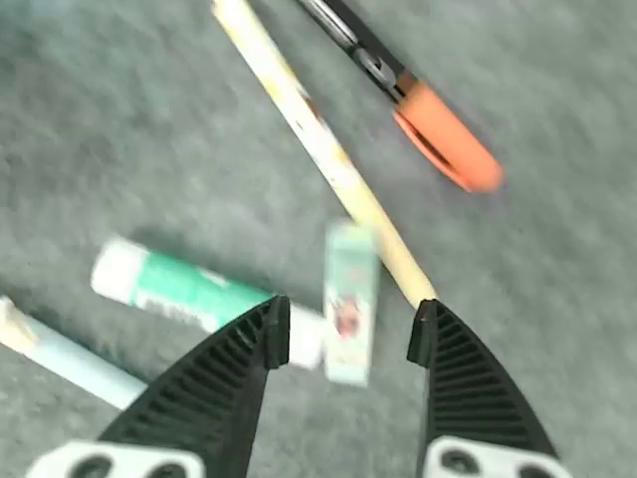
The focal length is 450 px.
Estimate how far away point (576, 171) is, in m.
0.171
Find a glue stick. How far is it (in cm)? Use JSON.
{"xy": [190, 290], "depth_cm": 15.7}
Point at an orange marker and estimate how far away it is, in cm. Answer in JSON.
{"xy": [428, 119], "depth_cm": 15.1}
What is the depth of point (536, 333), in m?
0.190
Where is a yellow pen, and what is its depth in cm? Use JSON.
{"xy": [318, 149], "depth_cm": 15.2}
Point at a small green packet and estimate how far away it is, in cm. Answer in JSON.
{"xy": [350, 300], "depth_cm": 15.7}
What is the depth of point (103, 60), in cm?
14.7
